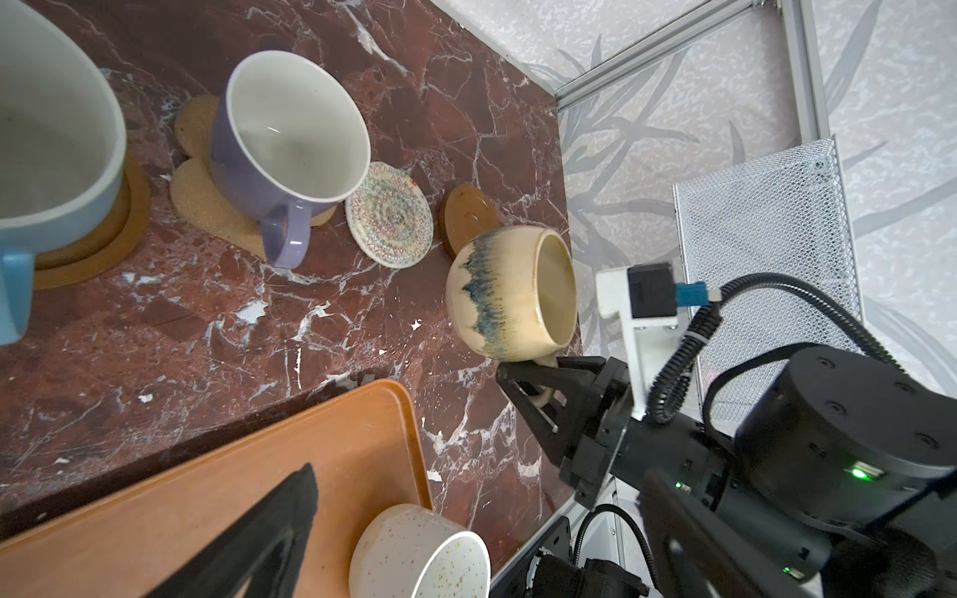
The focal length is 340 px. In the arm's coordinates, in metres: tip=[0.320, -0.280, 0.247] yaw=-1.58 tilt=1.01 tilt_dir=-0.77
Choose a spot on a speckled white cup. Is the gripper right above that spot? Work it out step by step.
Speckled white cup: at (416, 557)
Where the gripper would land: (238, 416)
Gap right in the picture ~ 0.102 m
Gap up in the picture ~ -0.097 m
Picture right, in the arm's axes = (cos(yaw), sin(yaw)) = (cos(-1.58), sin(-1.58)) = (-0.009, -1.000)
Picture up, in the arm's axes = (-sin(yaw), cos(yaw)) = (1.000, -0.009)
Move = gap right * picture right + gap up * picture up = 0.102 * (-0.009, -1.000) + (-0.097) * (1.000, -0.009) = (-0.098, -0.101) m
Goal = tip + move = (0.320, -0.280) + (-0.098, -0.101) = (0.222, -0.381) m
Length of the move = sqrt((-0.098)**2 + (-0.101)**2) = 0.141 m
Lined up (within 0.02 m)? 0.141 >= 0.02, so no
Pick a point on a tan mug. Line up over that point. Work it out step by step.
Tan mug: at (510, 285)
Where the gripper would land: (238, 416)
Gap right in the picture ~ 0.103 m
Gap up in the picture ~ 0.082 m
Picture right, in the arm's axes = (cos(yaw), sin(yaw)) = (cos(-1.58), sin(-1.58)) = (-0.009, -1.000)
Picture up, in the arm's axes = (-sin(yaw), cos(yaw)) = (1.000, -0.009)
Move = gap right * picture right + gap up * picture up = 0.103 * (-0.009, -1.000) + 0.082 * (1.000, -0.009) = (0.081, -0.104) m
Goal = tip + move = (0.320, -0.280) + (0.081, -0.104) = (0.401, -0.384) m
Length of the move = sqrt(0.081**2 + (-0.104)**2) = 0.132 m
Lined up before moving (within 0.02 m)? 0.132 >= 0.02, so no
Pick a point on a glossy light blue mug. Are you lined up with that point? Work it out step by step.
Glossy light blue mug: at (84, 160)
Where the gripper would land: (238, 416)
Gap right in the picture ~ -0.090 m
Gap up in the picture ~ 0.114 m
Picture right, in the arm's axes = (cos(yaw), sin(yaw)) = (cos(-1.58), sin(-1.58)) = (-0.009, -1.000)
Picture up, in the arm's axes = (-sin(yaw), cos(yaw)) = (1.000, -0.009)
Move = gap right * picture right + gap up * picture up = -0.090 * (-0.009, -1.000) + 0.114 * (1.000, -0.009) = (0.115, 0.089) m
Goal = tip + move = (0.320, -0.280) + (0.115, 0.089) = (0.435, -0.191) m
Length of the move = sqrt(0.115**2 + 0.089**2) = 0.145 m
Lined up (within 0.02 m)? 0.145 >= 0.02, so no
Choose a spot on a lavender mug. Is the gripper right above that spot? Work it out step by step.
Lavender mug: at (304, 127)
Where the gripper would land: (238, 416)
Gap right in the picture ~ 0.010 m
Gap up in the picture ~ 0.206 m
Picture right, in the arm's axes = (cos(yaw), sin(yaw)) = (cos(-1.58), sin(-1.58)) = (-0.009, -1.000)
Picture up, in the arm's axes = (-sin(yaw), cos(yaw)) = (1.000, -0.009)
Move = gap right * picture right + gap up * picture up = 0.010 * (-0.009, -1.000) + 0.206 * (1.000, -0.009) = (0.206, -0.012) m
Goal = tip + move = (0.320, -0.280) + (0.206, -0.012) = (0.526, -0.292) m
Length of the move = sqrt(0.206**2 + (-0.012)**2) = 0.206 m
Lined up (within 0.02 m)? 0.206 >= 0.02, so no
